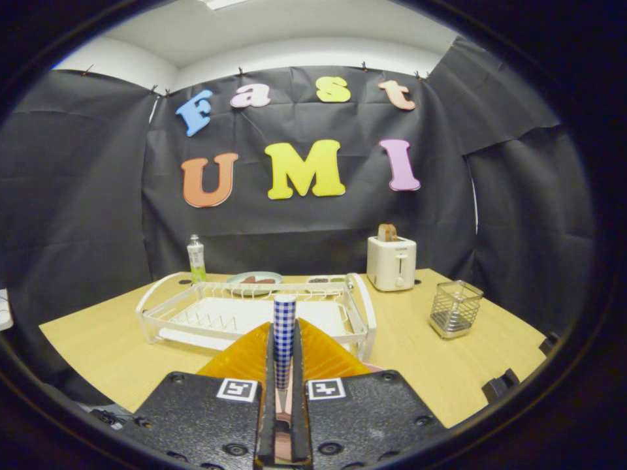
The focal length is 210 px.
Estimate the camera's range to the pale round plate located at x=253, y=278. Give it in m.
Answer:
0.723 m or so.
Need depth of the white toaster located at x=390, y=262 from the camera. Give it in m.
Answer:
It's 0.565 m away.
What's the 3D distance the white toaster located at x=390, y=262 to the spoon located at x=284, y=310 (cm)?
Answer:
Best guess: 51.4 cm.
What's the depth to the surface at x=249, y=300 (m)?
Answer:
Its depth is about 0.515 m.
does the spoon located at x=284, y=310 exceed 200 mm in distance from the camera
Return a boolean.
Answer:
False
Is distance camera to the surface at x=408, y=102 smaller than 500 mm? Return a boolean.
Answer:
False
